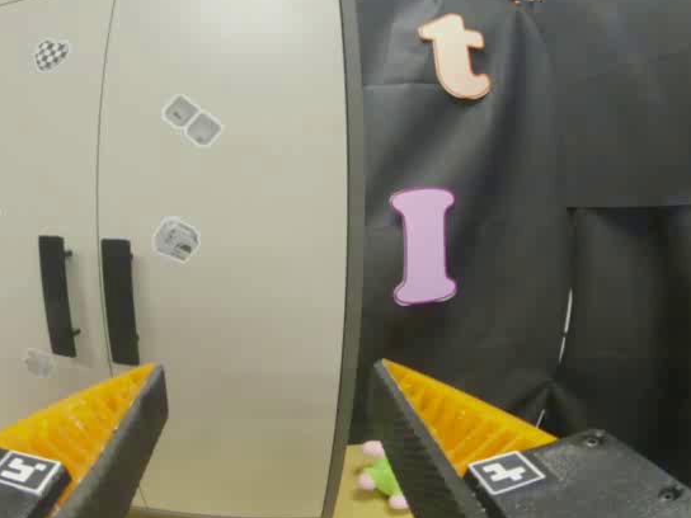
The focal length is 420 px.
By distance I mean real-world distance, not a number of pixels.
The distance separating the spot at [296, 95] and the spot at [245, 491] is roughly 21 in.
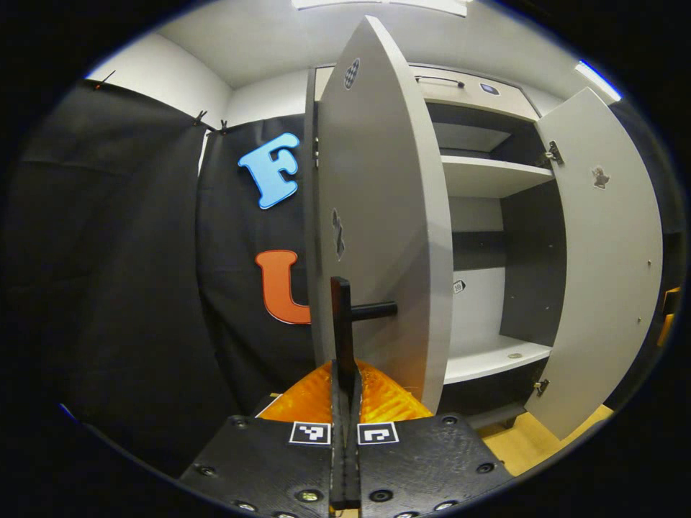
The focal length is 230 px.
The distance separating the spot at [199, 191] and the spot at [327, 306] is roughly 33 in.
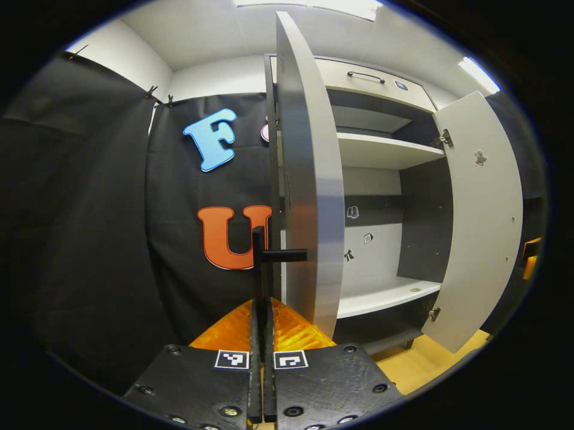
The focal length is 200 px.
The distance separating the spot at [399, 98] and the spot at [209, 346] is roughly 24 in.
